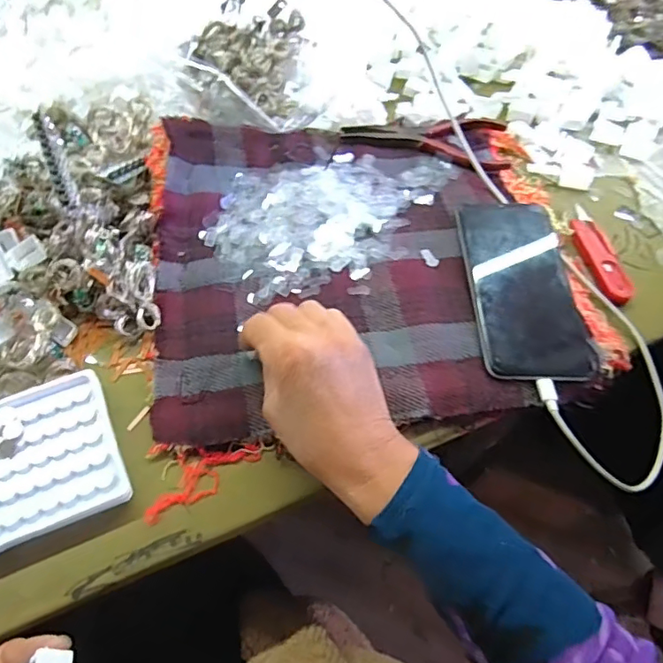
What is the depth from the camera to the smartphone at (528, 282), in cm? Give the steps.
Edge pixels: (517, 203), (552, 380)
True span across the line of sight ~ 13.9 cm
Apparent span = sqrt((552 - 517)**2 + (380 - 203)**2) = 180 px
Focal length ~ 540 px
Depth = focal length * true span / apparent span = 540 * 13.9 / 180 = 41.7 cm
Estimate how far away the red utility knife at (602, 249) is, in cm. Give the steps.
Edge pixels: (576, 206), (630, 300)
True span across the line of sight ~ 9.1 cm
Apparent span = sqrt((630 - 576)**2 + (300 - 206)**2) = 108 px
Depth = focal length * true span / apparent span = 540 * 9.1 / 108 = 45.5 cm
